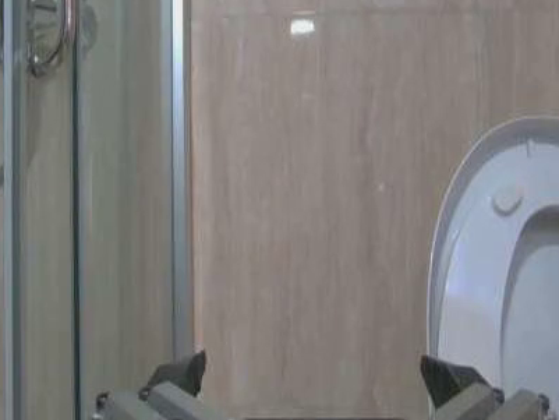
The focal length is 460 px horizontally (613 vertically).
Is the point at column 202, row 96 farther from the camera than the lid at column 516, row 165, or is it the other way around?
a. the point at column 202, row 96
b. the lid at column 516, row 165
a
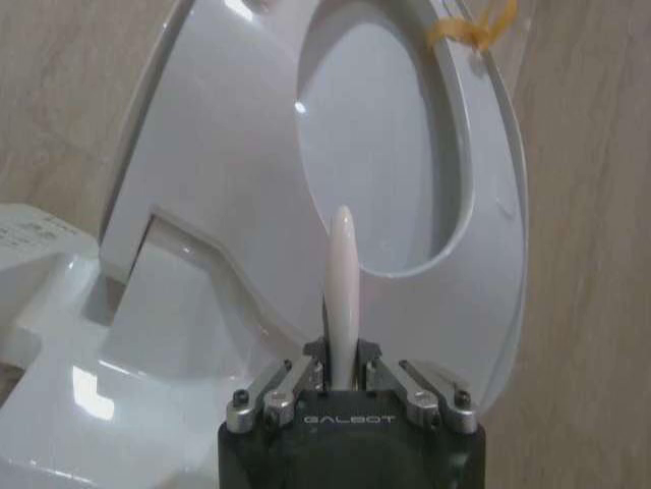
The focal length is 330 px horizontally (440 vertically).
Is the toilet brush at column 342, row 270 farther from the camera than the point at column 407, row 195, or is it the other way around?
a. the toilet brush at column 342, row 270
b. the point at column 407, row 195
b
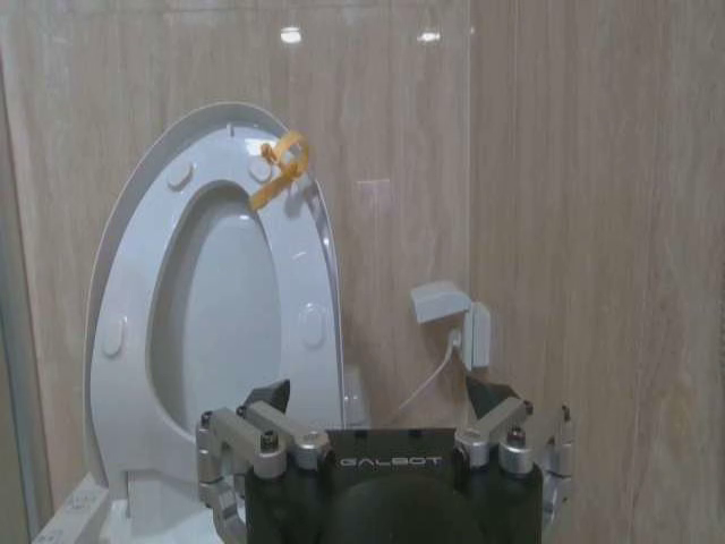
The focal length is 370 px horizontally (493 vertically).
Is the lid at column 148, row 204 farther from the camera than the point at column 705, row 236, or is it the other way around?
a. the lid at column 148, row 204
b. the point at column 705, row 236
a
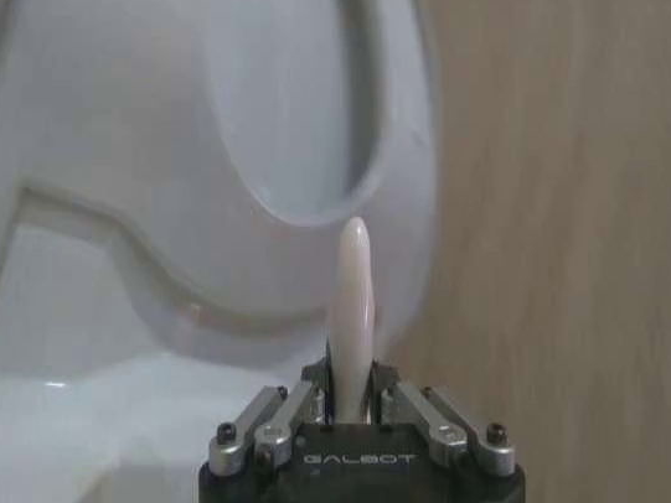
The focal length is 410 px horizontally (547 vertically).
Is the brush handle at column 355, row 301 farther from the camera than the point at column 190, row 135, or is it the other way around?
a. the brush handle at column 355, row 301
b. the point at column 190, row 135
b
